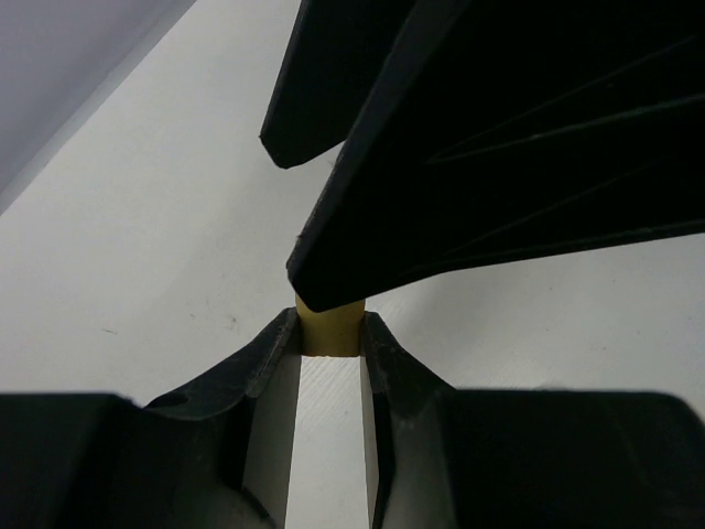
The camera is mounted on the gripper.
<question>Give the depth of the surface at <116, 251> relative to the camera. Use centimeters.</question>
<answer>45.8 centimeters.</answer>
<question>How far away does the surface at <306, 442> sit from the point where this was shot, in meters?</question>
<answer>0.414 meters.</answer>
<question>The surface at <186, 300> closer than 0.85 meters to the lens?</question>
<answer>Yes.</answer>
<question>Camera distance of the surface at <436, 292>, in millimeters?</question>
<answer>423 millimeters.</answer>
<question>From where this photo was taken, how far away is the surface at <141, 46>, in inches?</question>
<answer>19.6 inches.</answer>
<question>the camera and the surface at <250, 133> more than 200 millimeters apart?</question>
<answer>Yes.</answer>
